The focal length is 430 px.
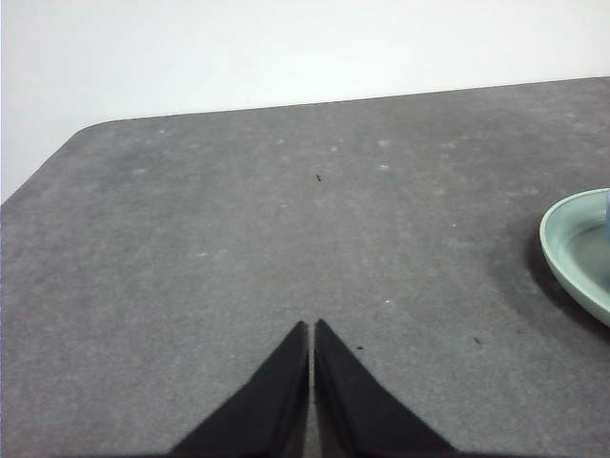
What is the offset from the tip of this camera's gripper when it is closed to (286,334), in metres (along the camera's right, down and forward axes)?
(-0.018, 0.039, 0.158)

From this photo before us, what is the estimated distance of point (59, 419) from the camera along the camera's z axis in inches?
9.35

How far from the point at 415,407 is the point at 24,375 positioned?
0.232 m

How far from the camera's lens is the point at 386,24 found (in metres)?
0.643

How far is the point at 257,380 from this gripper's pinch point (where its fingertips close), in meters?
0.036

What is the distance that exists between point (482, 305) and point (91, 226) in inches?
13.64

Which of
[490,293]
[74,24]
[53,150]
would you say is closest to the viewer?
[490,293]

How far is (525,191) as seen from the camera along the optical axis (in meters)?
0.423

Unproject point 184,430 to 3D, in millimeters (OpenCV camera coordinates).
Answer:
(-67, 105, 228)

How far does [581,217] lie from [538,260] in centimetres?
6.6

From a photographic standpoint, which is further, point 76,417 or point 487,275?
point 487,275

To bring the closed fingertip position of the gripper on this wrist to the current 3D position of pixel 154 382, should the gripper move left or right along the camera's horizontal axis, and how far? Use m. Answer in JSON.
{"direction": "left", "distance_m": 0.093}

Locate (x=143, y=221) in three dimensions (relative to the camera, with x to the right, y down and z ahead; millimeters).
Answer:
(-160, -7, 411)

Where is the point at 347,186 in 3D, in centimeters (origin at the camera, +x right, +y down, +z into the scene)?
(3.7, -4.5, 45.0)

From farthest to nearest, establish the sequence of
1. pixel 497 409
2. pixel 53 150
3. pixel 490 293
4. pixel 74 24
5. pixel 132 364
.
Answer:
pixel 53 150, pixel 74 24, pixel 490 293, pixel 132 364, pixel 497 409

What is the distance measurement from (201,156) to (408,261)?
1.036 ft

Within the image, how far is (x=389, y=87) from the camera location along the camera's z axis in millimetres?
694

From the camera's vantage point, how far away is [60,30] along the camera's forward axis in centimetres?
59.9

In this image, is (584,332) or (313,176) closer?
(584,332)

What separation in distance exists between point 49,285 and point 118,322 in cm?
8.3

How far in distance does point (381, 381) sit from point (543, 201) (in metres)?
0.261

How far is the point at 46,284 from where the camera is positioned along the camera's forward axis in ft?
1.109

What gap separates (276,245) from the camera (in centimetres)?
36.7

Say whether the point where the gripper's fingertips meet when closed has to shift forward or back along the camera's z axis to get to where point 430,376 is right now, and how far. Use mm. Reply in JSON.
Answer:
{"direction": "forward", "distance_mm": 125}

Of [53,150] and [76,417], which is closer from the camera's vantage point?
[76,417]

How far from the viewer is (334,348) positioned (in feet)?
0.336

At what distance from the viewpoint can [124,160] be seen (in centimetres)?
54.3
